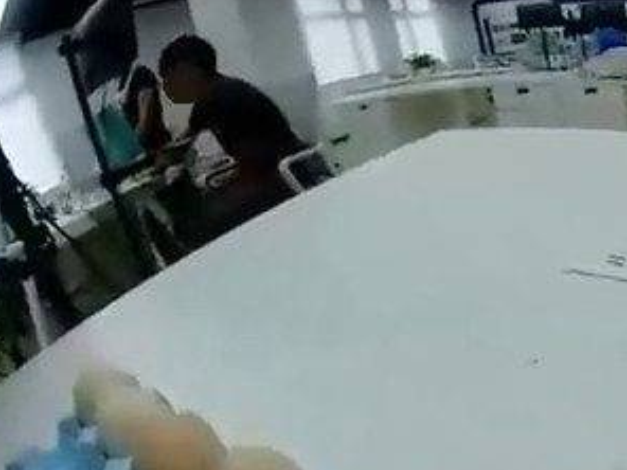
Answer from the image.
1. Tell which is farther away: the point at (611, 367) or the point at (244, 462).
The point at (611, 367)
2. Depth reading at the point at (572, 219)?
~14.8 inches
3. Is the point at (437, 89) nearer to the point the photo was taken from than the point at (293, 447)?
No
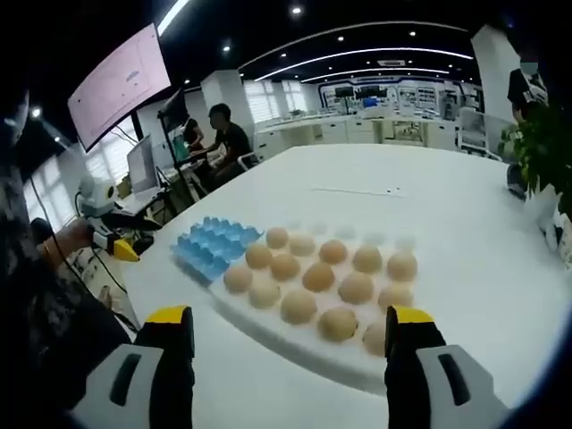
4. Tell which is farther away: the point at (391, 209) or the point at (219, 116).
The point at (219, 116)
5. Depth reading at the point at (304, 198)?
~20.6 inches
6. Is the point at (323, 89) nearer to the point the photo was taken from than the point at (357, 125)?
No
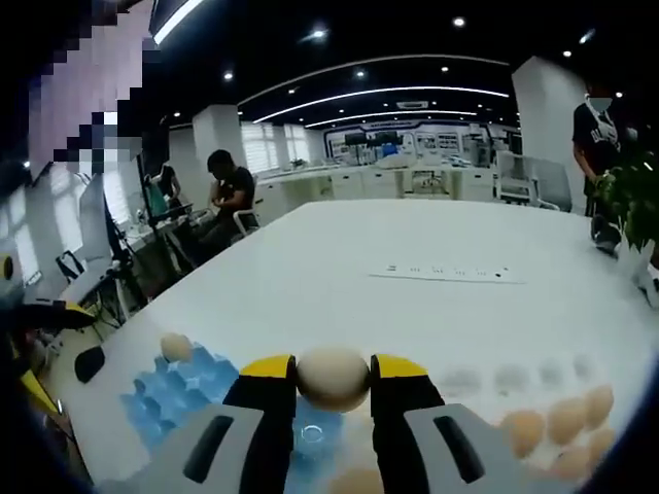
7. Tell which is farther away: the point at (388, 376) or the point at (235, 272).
The point at (235, 272)
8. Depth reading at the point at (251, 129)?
~200.6 inches
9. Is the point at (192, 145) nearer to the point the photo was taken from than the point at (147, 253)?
No
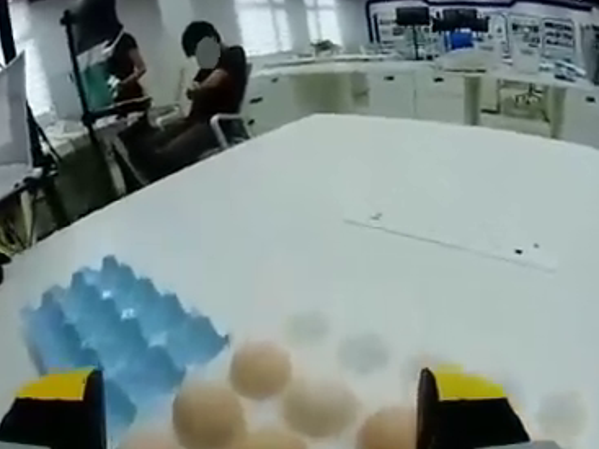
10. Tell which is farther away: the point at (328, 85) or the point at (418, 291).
The point at (328, 85)
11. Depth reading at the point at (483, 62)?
~88.6 inches
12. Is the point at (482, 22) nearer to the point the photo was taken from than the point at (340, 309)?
No
